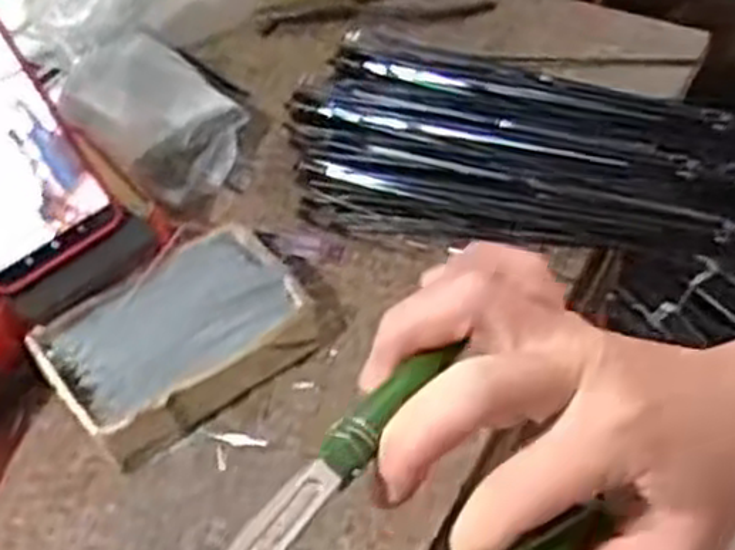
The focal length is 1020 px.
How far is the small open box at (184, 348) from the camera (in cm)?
55.0
